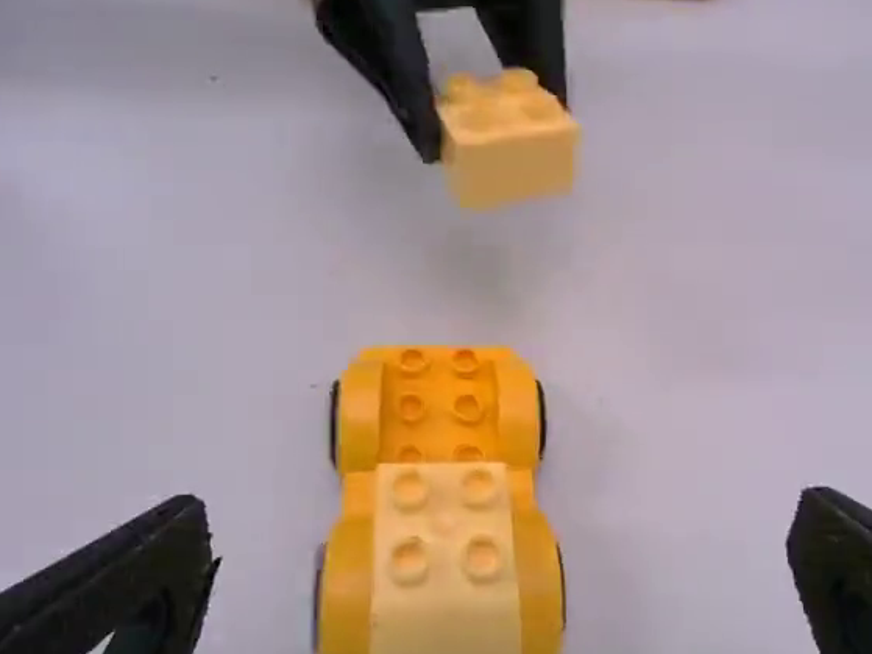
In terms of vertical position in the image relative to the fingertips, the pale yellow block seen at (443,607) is further down.
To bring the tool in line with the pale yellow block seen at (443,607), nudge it left.
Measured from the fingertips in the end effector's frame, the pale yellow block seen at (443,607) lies 1.3 cm to the left, 4.3 cm down and 1.8 cm forward.
